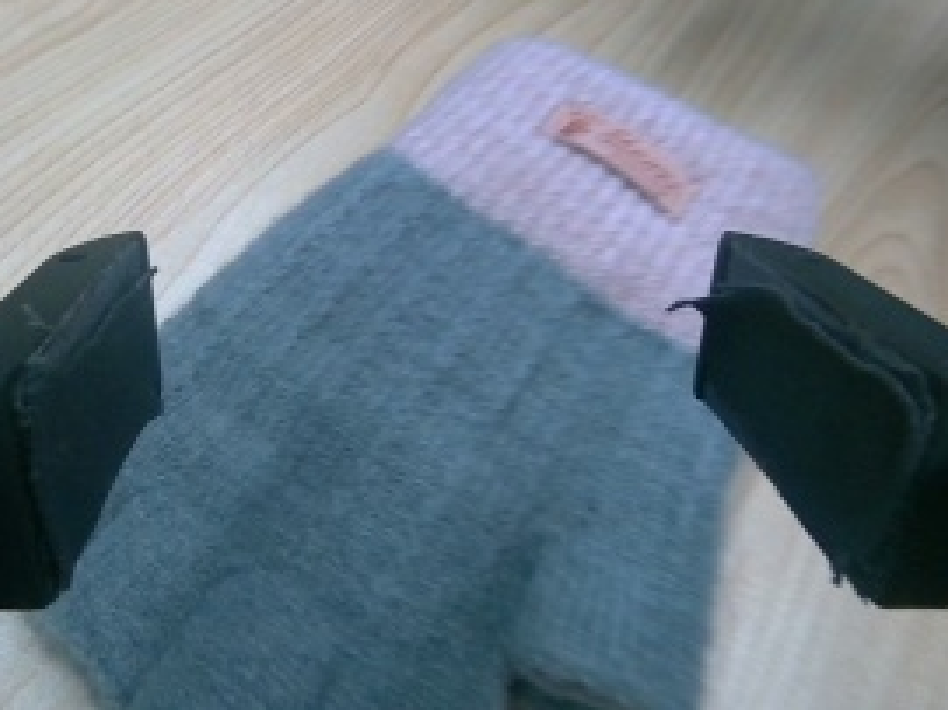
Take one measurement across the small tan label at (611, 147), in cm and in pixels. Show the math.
True size ≈ 3.2 cm
Edges: (558, 111), (691, 201)
Size in the image = √((691 - 558)² + (201 - 111)²) = 161 px
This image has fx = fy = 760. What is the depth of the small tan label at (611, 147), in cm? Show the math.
Distance from the camera = focal length · true size / size in the image = 760 · 3.2 / 161 = 15.1 cm
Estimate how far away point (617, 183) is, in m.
0.150
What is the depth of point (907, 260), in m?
0.195
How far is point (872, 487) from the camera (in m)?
0.073
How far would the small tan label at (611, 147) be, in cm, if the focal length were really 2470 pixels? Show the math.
Distance from the camera = focal length · true size / size in the image = 2470 · 3.2 / 161 = 49.1 cm
